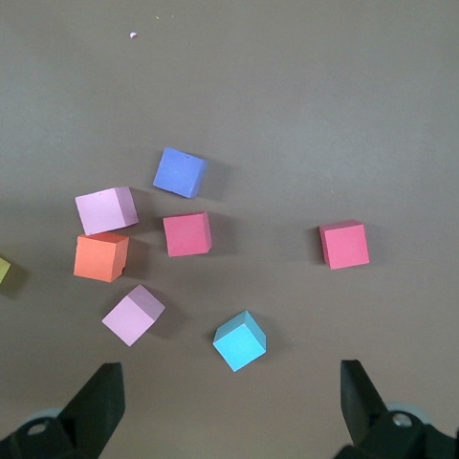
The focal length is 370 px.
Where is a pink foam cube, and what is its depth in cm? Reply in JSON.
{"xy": [188, 231], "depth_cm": 55.0}
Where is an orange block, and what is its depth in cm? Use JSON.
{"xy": [100, 255], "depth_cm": 55.7}
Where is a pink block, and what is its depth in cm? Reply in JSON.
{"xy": [139, 310], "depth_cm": 56.4}
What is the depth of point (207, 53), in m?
0.569
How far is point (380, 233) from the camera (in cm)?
60.5
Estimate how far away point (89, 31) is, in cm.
56.7
